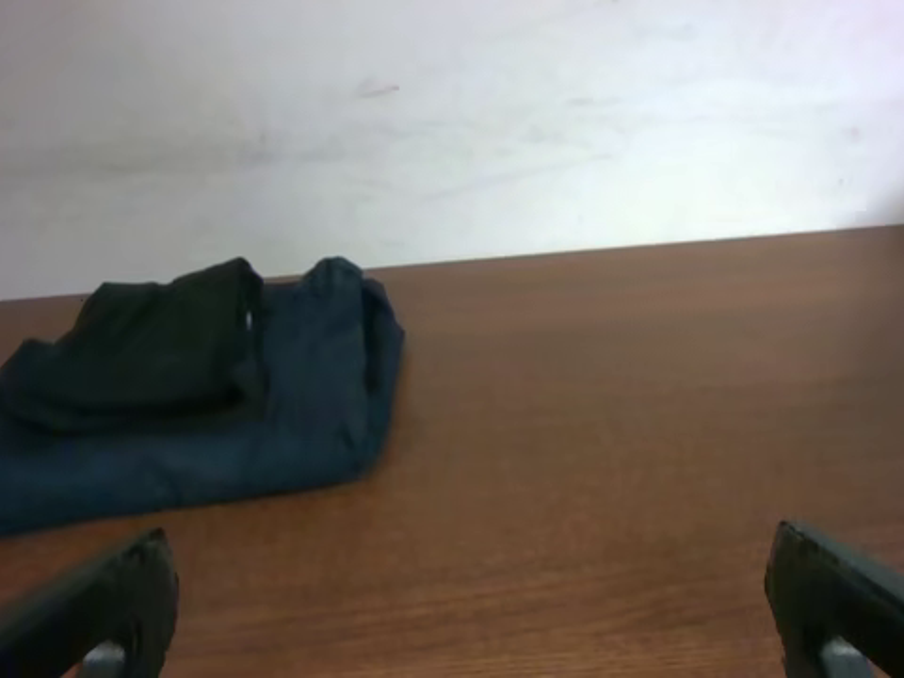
gap between jaw tips and the cloth at (8, 477)?
13.3 inches
